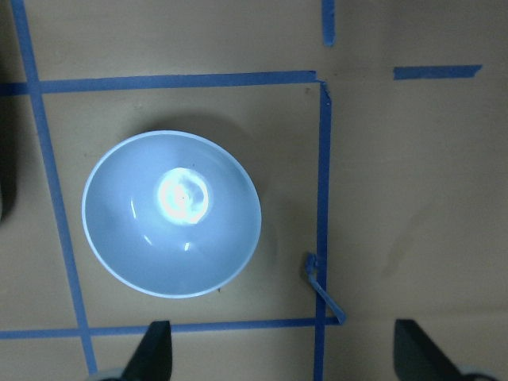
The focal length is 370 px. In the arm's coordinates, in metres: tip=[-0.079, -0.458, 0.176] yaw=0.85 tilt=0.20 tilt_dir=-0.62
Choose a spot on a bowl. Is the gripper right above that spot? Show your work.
Bowl: at (171, 209)
Where the gripper would land: (265, 194)
Error right in the image ≈ -0.084 m
Error up in the image ≈ -0.012 m
Image right, in the arm's axes = (cos(yaw), sin(yaw)) = (cos(0.85), sin(0.85)) = (0.660, 0.751)
Image up, in the arm's axes = (-sin(yaw), cos(yaw)) = (-0.751, 0.660)
Move = error right × image right + error up × image up = -0.084 × (0.660, 0.751) + (-0.012) × (-0.751, 0.660) = (-0.046, -0.071) m
Goal = tip + move = (-0.079, -0.458) + (-0.046, -0.071) = (-0.125, -0.529) m
Distance to move = √((-0.046)² + (-0.071)²) = 0.085 m
Lined up (within 0.02 m)? 0.085 ≥ 0.02, so no
